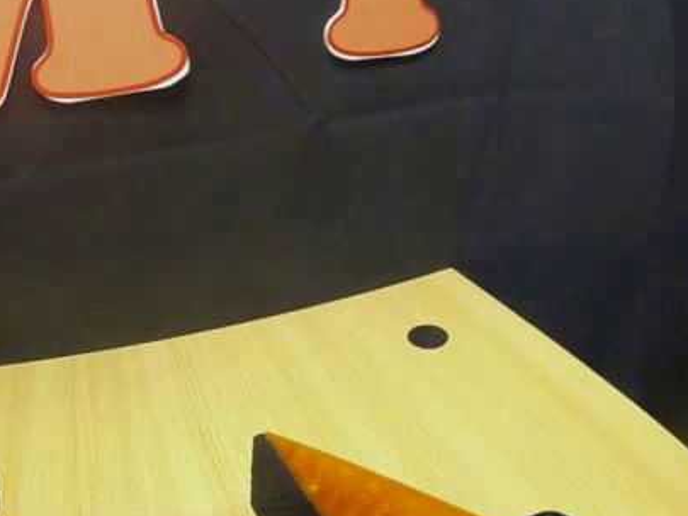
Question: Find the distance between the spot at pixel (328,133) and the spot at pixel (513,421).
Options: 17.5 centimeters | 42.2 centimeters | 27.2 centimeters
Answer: 42.2 centimeters

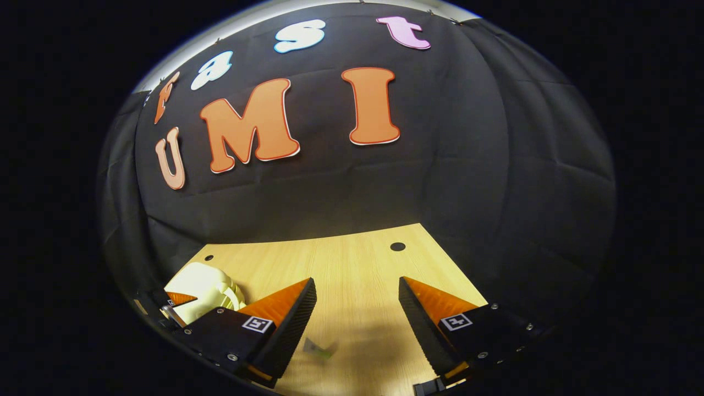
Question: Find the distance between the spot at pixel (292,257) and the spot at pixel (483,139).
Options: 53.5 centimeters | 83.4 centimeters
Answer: 83.4 centimeters

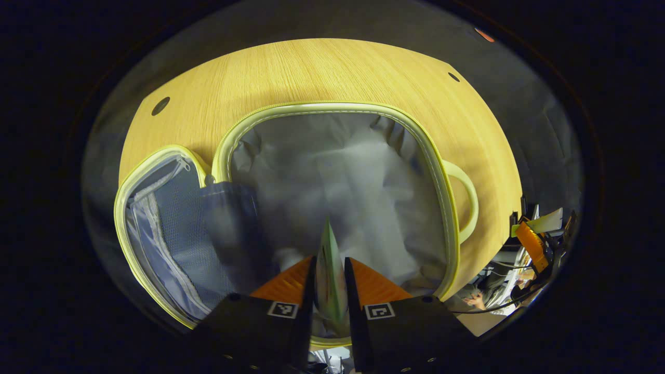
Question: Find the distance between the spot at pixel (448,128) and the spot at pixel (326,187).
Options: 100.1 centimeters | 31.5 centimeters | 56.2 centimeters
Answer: 31.5 centimeters

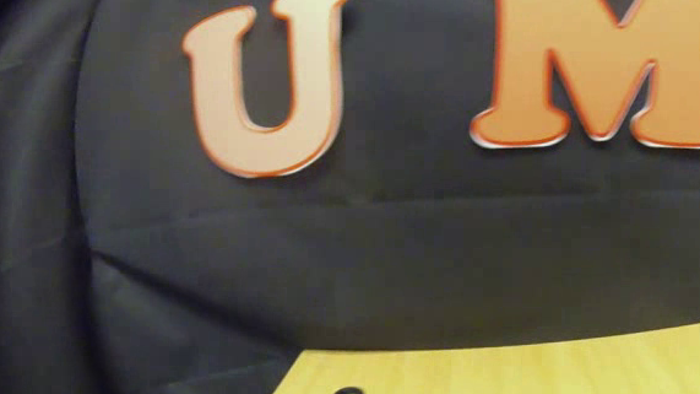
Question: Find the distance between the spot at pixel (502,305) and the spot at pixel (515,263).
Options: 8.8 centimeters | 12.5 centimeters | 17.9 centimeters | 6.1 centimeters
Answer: 8.8 centimeters

